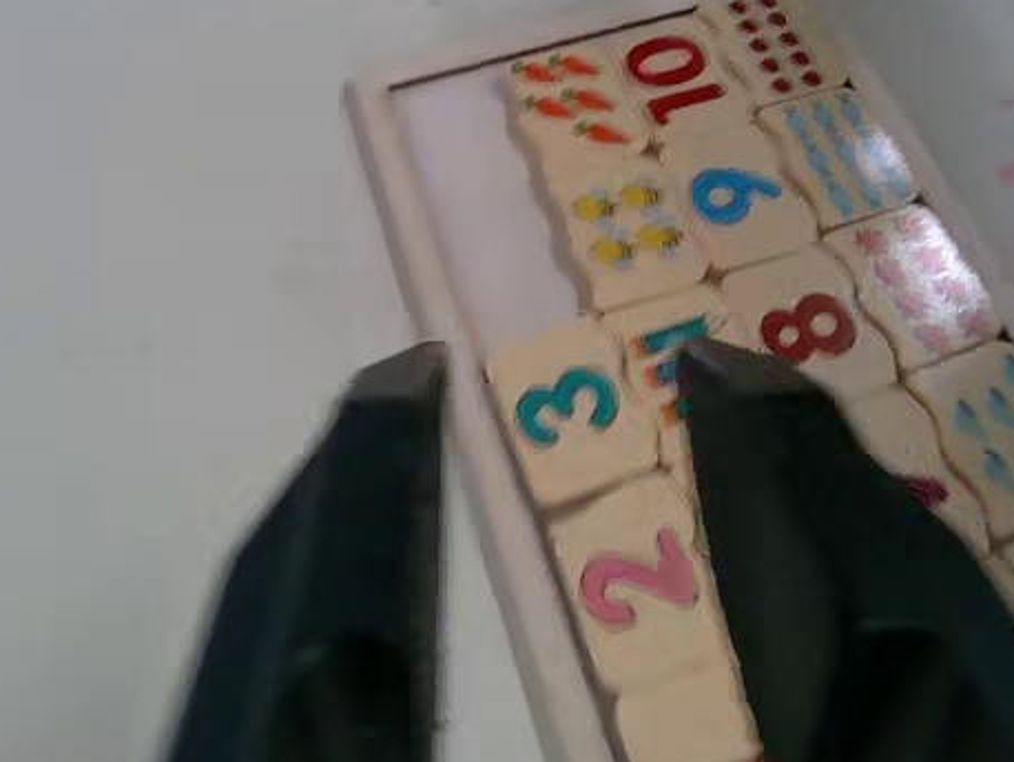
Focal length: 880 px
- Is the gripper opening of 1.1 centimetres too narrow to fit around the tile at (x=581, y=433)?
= Yep
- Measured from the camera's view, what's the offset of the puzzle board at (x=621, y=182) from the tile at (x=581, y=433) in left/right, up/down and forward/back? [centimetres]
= right: 1.3; up: 5.5; forward: 2.7
